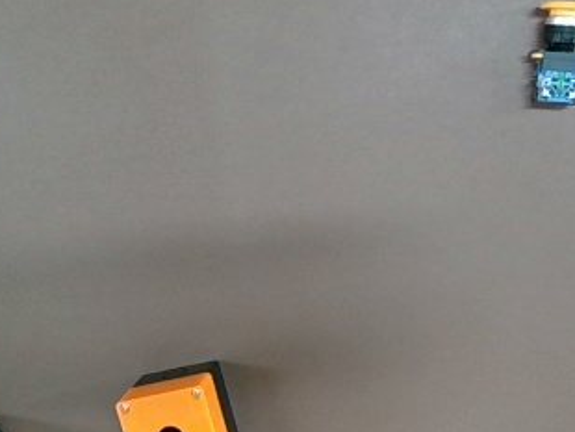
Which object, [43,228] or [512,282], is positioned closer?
[512,282]

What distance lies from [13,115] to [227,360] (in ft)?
0.869

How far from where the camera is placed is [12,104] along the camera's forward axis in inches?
24.46

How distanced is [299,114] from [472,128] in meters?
0.140

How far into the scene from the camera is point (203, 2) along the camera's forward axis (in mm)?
589

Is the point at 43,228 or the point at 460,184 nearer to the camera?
the point at 460,184

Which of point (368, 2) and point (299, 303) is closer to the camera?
point (368, 2)

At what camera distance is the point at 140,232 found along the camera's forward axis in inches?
24.51

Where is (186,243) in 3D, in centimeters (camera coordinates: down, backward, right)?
(2.4, -61.9, -8.2)

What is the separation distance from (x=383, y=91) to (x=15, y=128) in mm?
300

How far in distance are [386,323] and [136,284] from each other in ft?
0.705

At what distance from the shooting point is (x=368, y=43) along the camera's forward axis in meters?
0.576

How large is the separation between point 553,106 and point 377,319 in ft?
0.751

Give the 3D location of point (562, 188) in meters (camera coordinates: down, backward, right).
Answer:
(-0.023, -0.570, 0.227)

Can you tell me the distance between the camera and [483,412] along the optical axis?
1.985 ft

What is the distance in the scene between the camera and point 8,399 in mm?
659

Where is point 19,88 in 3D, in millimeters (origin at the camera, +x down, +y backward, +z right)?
(-101, -619, -212)

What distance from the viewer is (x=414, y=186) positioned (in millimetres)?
586

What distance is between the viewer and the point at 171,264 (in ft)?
2.042

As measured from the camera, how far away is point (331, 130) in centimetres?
58.9

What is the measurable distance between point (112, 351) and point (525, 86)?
1.358ft
